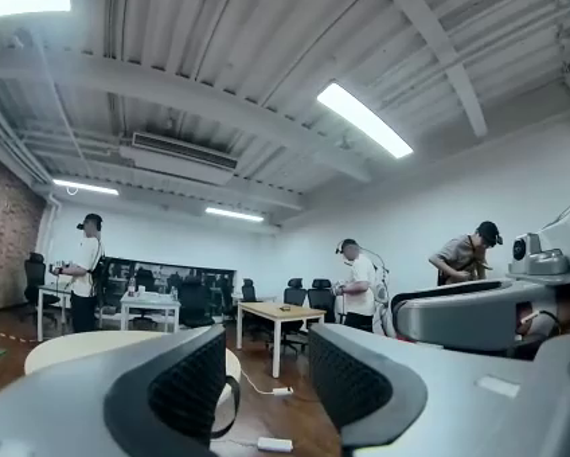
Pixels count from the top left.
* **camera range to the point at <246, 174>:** 358 centimeters
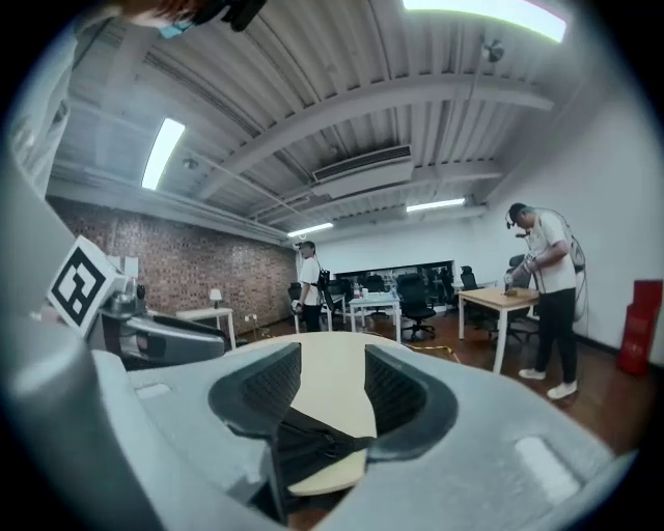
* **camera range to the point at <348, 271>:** 478 centimeters
